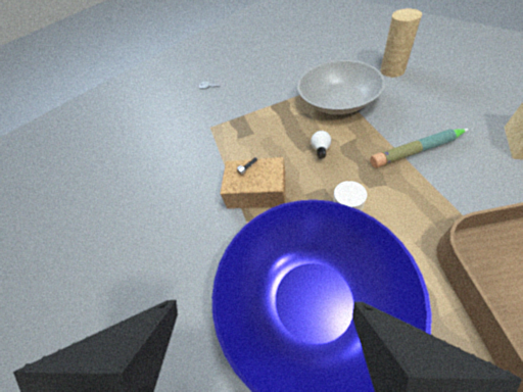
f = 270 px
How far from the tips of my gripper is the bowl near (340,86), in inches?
approx. 16.2 in
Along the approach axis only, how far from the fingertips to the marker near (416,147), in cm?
approx. 23.4 cm
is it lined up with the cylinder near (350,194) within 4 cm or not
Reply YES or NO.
NO
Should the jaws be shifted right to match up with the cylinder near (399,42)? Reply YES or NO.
YES
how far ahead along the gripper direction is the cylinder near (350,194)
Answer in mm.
approx. 181 mm
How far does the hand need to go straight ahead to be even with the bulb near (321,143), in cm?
approx. 25.4 cm
